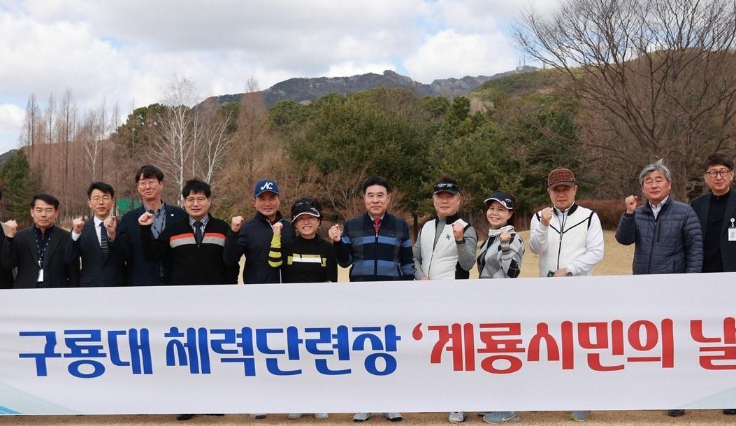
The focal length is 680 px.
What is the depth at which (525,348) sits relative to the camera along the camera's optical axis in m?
4.51

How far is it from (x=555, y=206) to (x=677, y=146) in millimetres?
16569

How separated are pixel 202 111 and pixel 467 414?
1532 inches

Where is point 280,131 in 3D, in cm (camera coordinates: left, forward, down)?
(592, 4600, -548)

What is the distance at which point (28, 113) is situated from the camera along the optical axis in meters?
54.8

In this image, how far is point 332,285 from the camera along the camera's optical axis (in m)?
4.58

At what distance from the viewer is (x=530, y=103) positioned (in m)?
41.5

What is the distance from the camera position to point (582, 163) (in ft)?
71.2

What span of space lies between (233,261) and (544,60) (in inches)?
688

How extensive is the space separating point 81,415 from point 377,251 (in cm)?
242

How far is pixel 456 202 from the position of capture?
5.06 metres

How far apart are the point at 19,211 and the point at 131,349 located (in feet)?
140

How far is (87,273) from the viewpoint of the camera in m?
5.37

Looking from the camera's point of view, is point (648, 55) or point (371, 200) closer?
point (371, 200)

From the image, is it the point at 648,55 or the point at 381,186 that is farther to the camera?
the point at 648,55

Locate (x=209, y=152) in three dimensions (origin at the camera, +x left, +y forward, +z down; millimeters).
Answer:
(8428, 36062, -3191)

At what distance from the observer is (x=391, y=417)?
4677 millimetres

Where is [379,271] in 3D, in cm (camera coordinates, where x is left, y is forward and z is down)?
(-8, 493, 43)

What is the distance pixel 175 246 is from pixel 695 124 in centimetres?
1828

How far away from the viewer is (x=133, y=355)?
4.71 metres
